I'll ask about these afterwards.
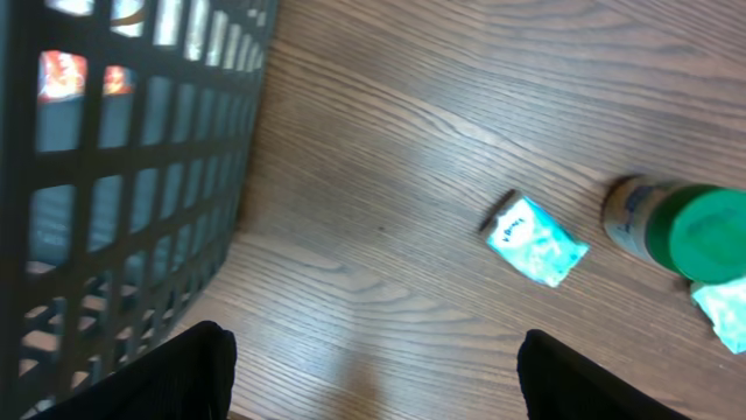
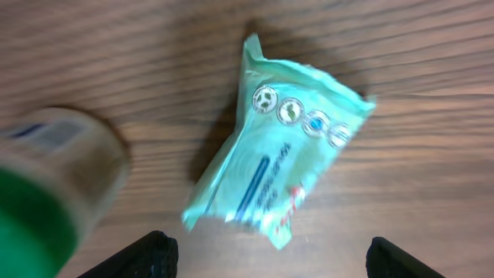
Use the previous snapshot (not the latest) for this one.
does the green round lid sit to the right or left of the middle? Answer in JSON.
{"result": "right"}
